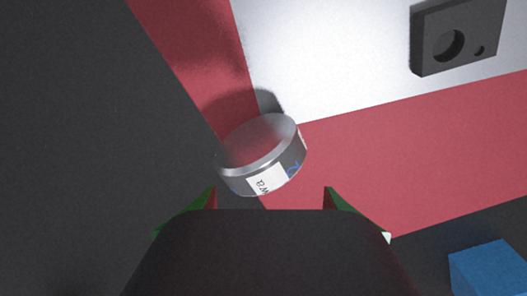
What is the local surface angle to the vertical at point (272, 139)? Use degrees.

0

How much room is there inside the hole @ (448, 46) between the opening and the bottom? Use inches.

0.4

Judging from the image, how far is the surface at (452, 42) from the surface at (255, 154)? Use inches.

8.2

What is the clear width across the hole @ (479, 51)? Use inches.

0.4

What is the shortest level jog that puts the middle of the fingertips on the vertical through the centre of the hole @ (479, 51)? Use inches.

8.1

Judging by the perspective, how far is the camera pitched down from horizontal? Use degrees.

57

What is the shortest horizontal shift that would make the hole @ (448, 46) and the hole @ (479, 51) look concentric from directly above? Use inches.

1.2

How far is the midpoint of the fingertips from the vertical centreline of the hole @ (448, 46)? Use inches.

7.0

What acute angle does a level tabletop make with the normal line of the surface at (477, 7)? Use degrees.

90

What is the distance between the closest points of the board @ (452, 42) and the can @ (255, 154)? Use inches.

4.9

